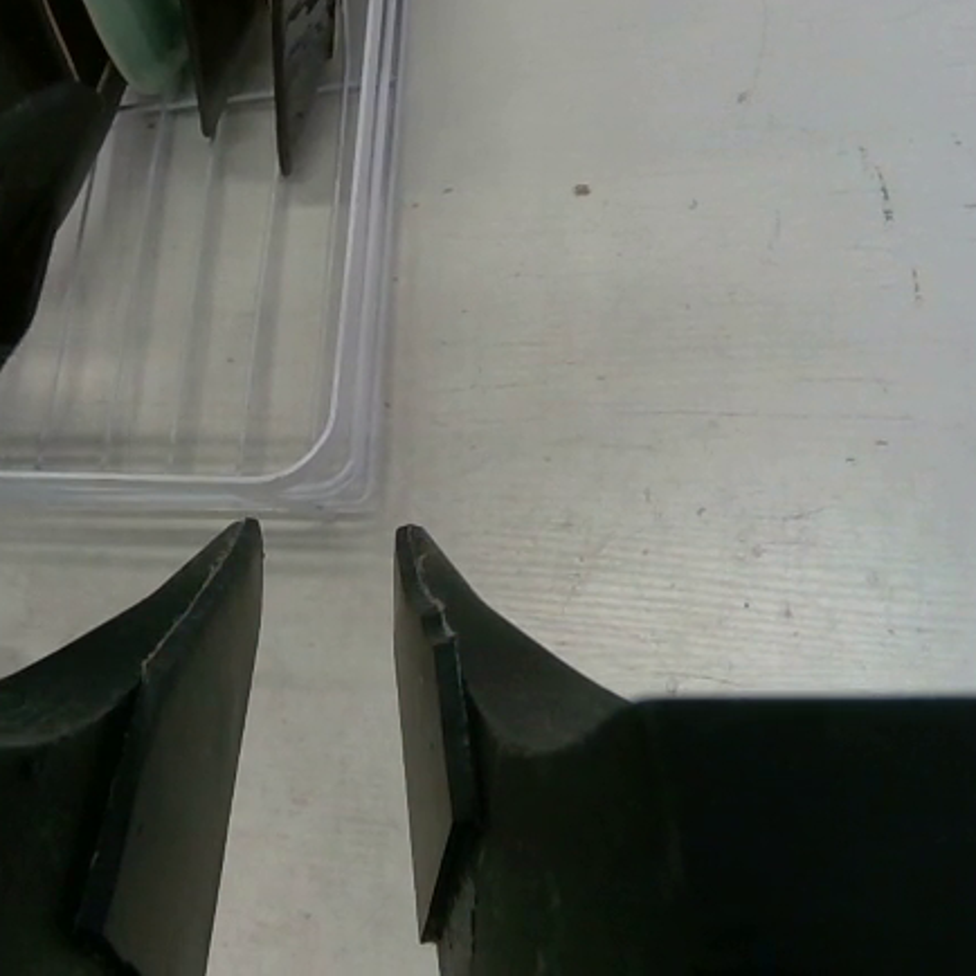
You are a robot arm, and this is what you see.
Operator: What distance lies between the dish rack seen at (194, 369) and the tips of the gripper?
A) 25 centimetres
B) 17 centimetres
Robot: A)
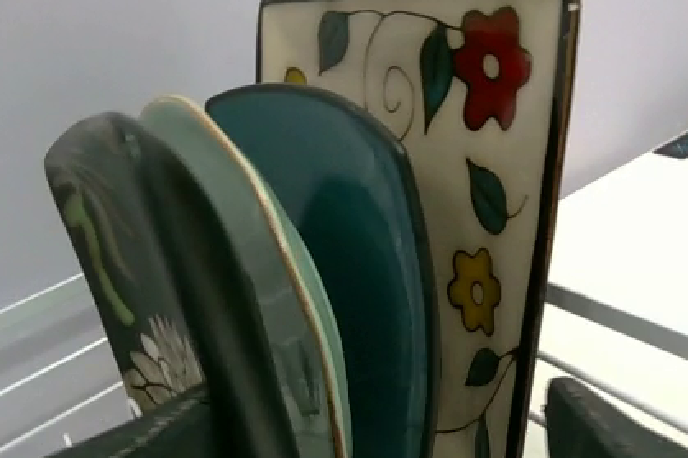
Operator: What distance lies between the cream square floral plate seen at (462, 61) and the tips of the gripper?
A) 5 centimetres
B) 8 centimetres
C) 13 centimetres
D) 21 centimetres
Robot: C)
